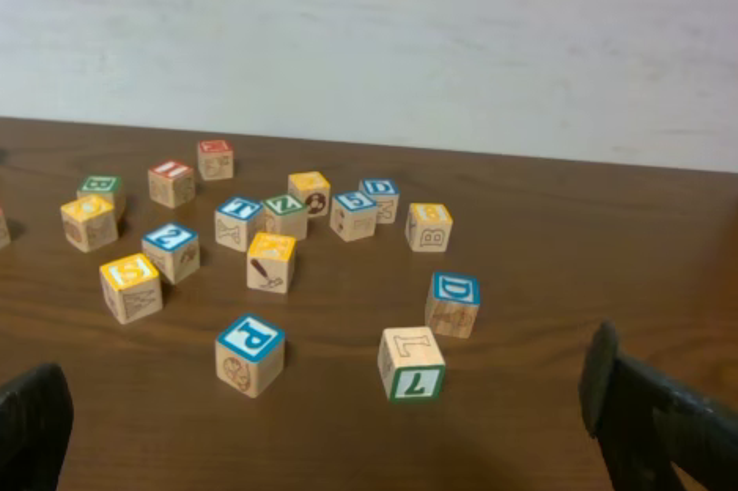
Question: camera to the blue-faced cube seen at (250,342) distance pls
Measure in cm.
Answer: 29.3 centimeters

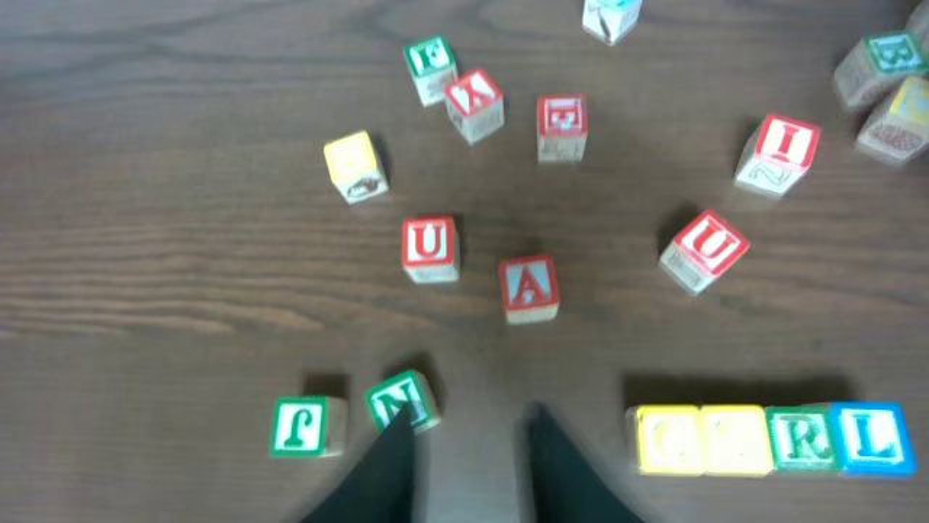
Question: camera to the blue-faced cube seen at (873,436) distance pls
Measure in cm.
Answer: 21.6 centimeters

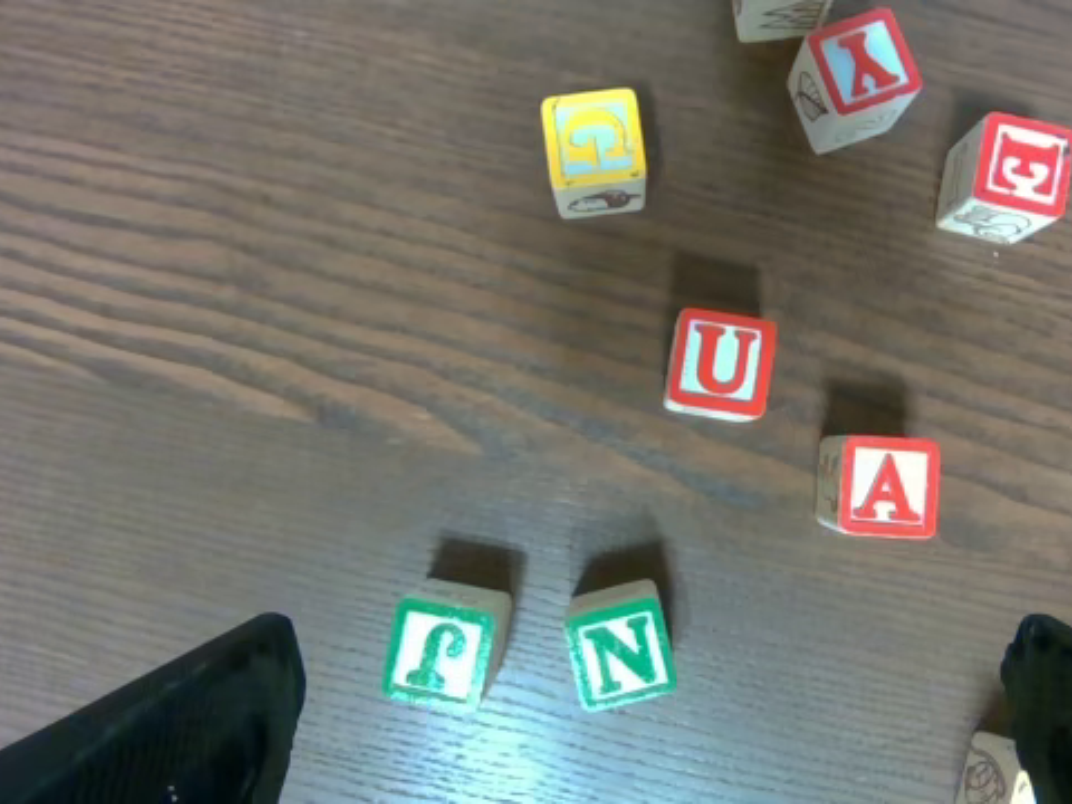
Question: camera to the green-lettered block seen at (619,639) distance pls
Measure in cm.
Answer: 21.6 centimeters

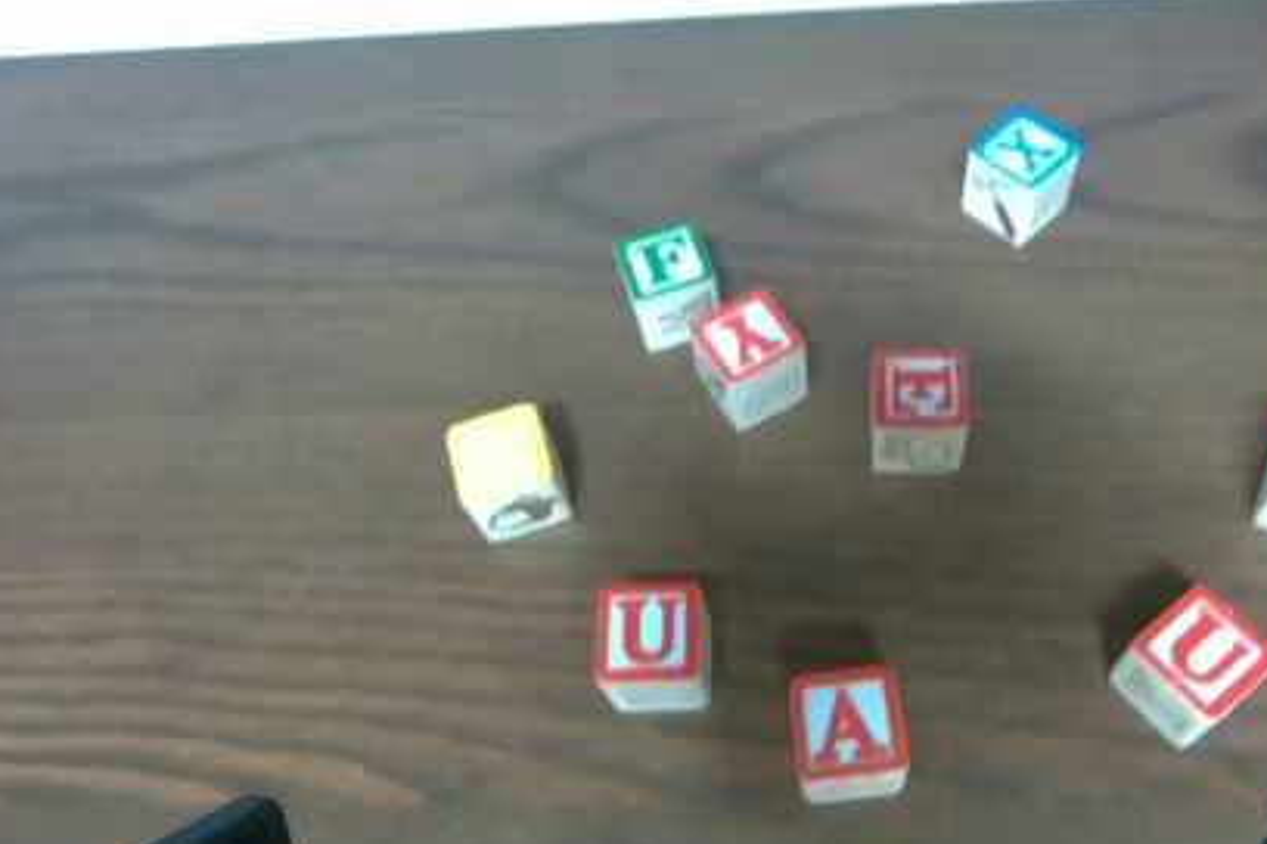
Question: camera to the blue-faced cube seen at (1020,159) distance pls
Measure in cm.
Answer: 36.8 centimeters

